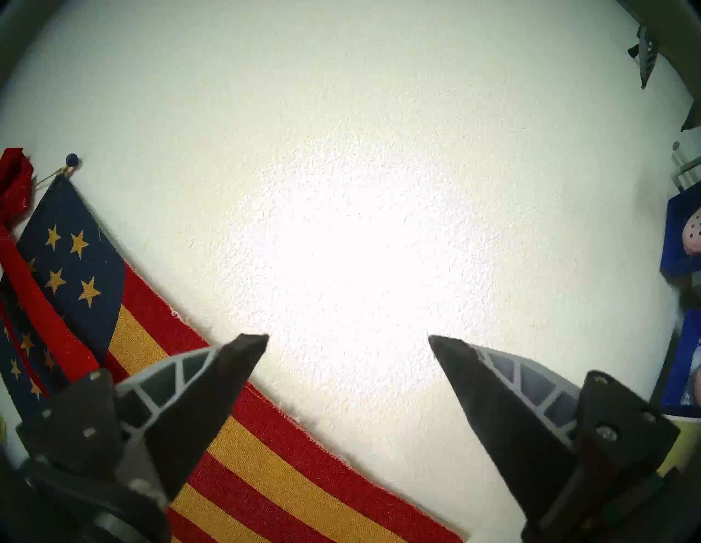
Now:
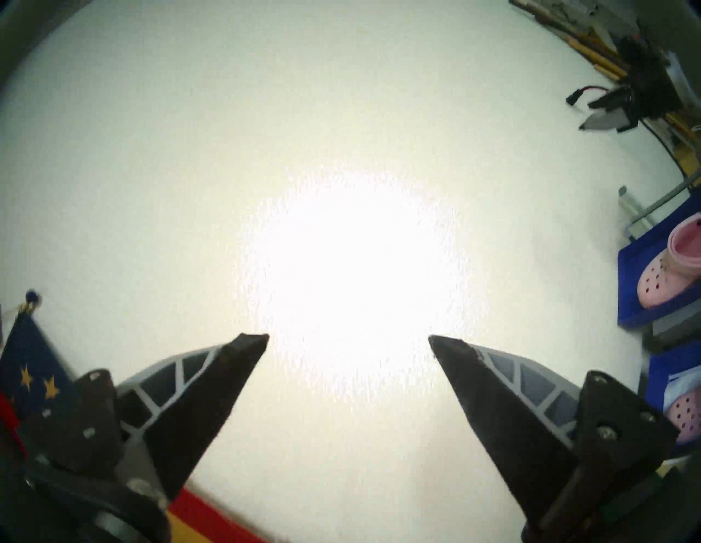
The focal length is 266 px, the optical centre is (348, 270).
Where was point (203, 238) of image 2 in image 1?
[246, 102]
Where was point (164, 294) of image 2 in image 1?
[204, 151]
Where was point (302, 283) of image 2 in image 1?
[341, 153]
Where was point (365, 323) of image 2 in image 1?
[402, 201]
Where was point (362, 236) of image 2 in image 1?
[411, 116]
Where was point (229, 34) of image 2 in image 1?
out of view
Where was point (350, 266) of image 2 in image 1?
[394, 143]
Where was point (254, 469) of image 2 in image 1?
[272, 324]
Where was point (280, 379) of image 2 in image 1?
[309, 241]
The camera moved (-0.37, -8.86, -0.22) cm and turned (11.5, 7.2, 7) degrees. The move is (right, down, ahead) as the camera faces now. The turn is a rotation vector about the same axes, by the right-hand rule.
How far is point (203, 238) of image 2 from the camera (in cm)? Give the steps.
Same point in image 1: (246, 102)
Lens distortion: too large to triangulate
Depth by eye ≈ 33.4 cm
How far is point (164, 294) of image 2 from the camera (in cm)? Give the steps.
Same point in image 1: (204, 151)
Lens distortion: too large to triangulate
Depth by eye ≈ 30.1 cm
